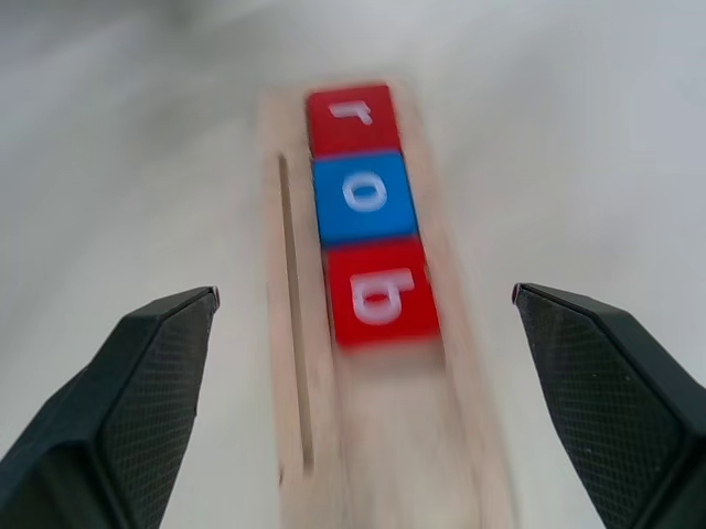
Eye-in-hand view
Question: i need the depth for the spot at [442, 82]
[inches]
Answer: About 7.0 inches.

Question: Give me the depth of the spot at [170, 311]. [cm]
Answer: Estimated at 7.9 centimeters.

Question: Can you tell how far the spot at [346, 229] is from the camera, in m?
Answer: Roughly 0.137 meters.

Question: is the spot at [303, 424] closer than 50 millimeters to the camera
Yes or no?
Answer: no

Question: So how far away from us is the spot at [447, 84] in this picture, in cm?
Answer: 17.6 centimeters.

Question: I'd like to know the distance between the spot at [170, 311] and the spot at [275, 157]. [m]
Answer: Around 0.094 meters, point to point.

